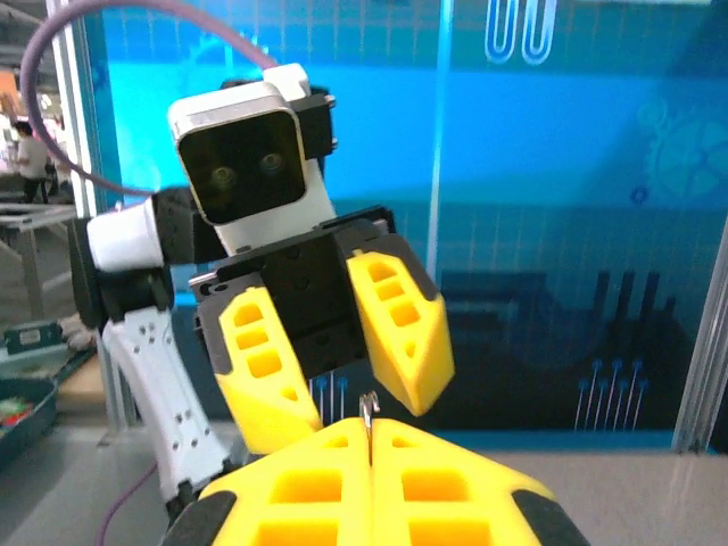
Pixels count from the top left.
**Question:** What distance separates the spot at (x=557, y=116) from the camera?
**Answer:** 66.7 cm.

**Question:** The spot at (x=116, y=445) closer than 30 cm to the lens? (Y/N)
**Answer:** N.

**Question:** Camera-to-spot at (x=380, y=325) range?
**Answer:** 15.2 cm.

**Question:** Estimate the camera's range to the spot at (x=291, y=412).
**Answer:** 13.1 cm.

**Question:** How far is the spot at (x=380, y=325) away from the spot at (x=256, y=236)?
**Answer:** 7.9 cm.

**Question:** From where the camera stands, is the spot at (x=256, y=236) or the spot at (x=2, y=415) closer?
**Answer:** The spot at (x=256, y=236).

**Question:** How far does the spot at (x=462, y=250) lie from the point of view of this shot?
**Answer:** 71.9 cm.

